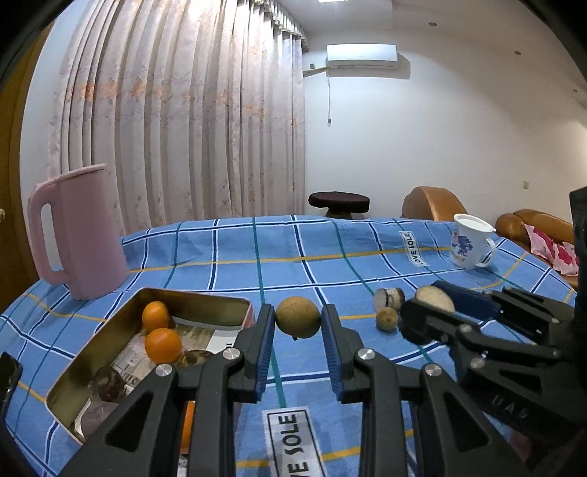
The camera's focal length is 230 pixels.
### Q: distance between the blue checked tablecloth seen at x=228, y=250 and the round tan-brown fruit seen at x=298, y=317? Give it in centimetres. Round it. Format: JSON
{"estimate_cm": 31}

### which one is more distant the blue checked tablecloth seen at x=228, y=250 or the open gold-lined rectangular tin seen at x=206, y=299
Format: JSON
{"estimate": "blue checked tablecloth"}

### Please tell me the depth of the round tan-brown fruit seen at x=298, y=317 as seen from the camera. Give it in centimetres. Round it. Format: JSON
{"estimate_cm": 12}

